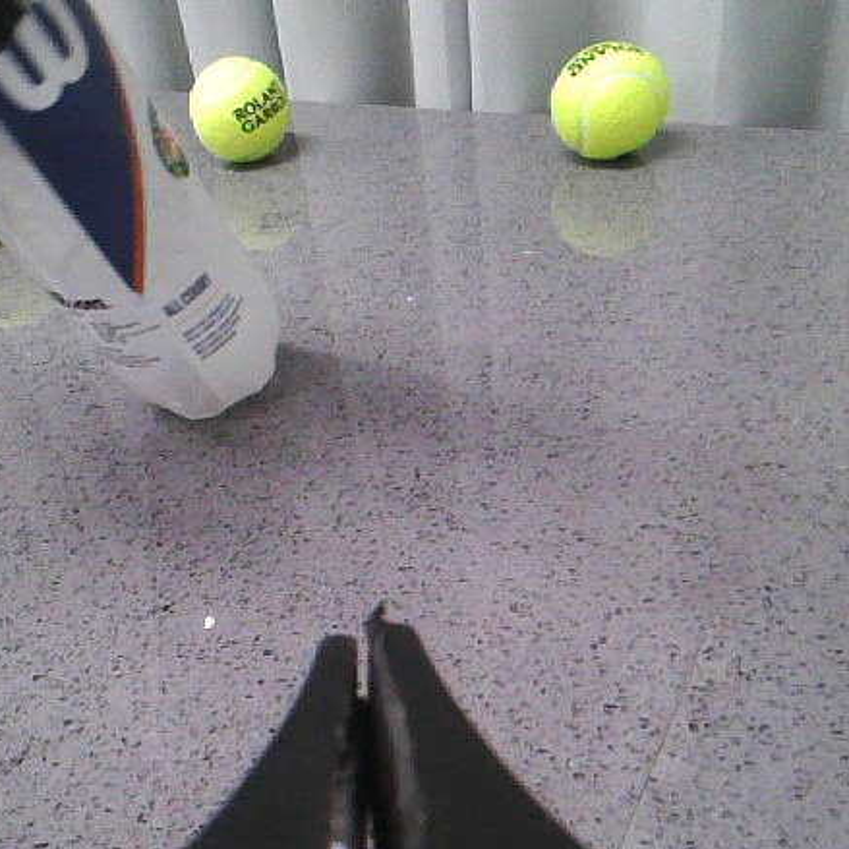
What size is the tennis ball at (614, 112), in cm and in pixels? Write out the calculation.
Physical size ≈ 6.5 cm
Opposite edges: (592, 45), (627, 151)
Size in the image = √((627 − 592)² + (151 − 45)²) = 112 px
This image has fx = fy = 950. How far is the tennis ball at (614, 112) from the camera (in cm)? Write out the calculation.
Distance from the camera = focal length × physical size ÷ size in the image = 950 × 6.5 ÷ 112 = 55.1 cm
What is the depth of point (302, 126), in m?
0.698
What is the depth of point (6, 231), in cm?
32.3
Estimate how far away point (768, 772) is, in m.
0.256
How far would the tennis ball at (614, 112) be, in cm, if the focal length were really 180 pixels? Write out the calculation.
Distance from the camera = focal length × physical size ÷ size in the image = 180 × 6.5 ÷ 112 = 10.4 cm
